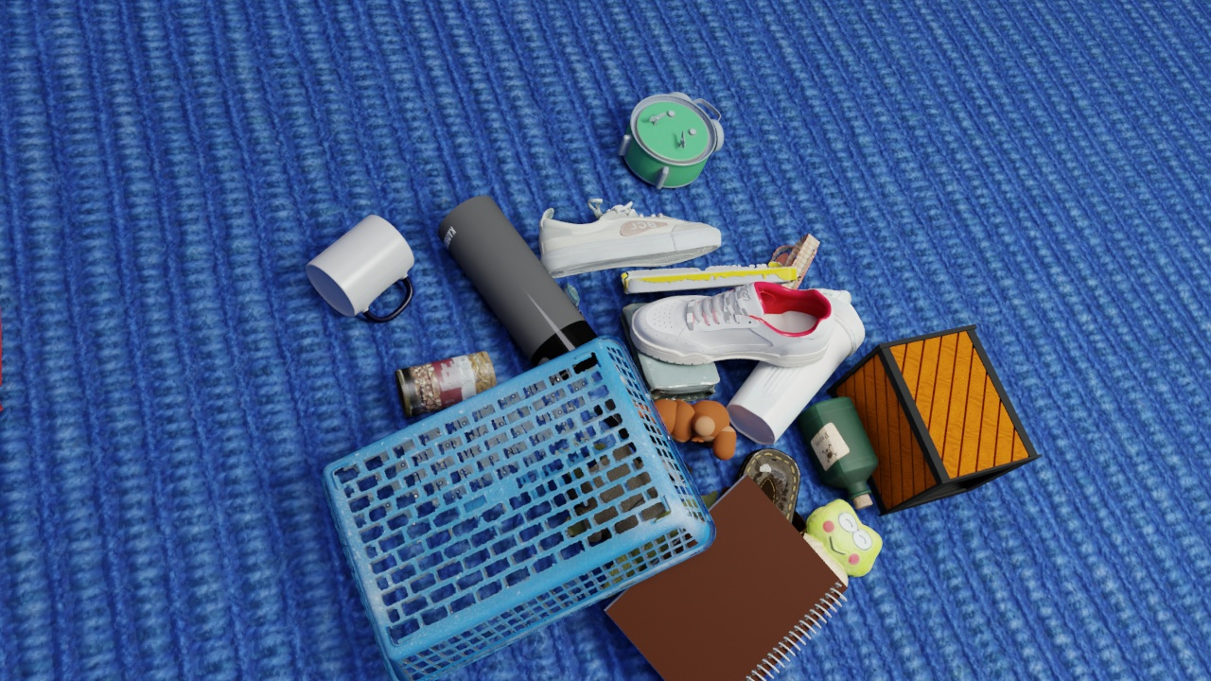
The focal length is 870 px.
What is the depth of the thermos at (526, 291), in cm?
104.9
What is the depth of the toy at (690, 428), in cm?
101.9
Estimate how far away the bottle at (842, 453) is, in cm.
105.5
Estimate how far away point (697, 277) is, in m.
1.060
